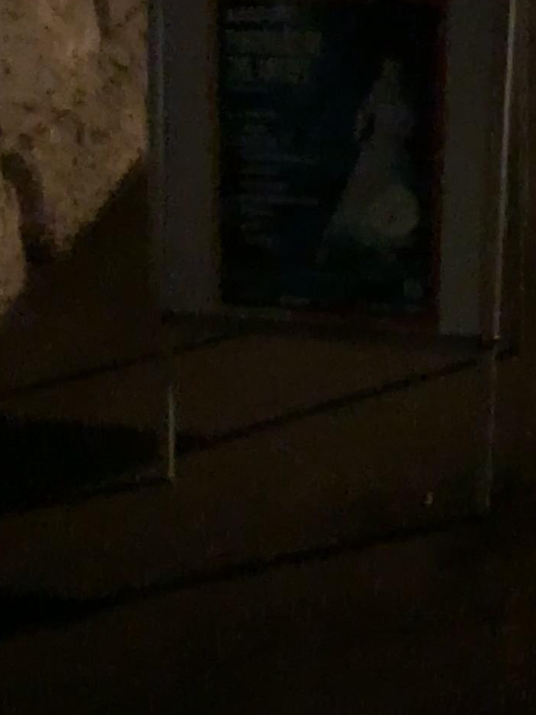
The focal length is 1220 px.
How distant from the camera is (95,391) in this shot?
2.67 meters

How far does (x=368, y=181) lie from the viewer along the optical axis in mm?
2105

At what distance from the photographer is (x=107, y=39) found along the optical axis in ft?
11.8

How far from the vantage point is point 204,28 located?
2098 millimetres

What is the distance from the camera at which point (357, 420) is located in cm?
252

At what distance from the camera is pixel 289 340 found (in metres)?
2.65

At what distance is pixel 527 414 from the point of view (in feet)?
8.18

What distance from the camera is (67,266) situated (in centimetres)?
323

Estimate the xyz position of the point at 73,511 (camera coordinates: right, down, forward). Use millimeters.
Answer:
(-362, 282, 2336)

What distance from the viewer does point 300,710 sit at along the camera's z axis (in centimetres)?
189
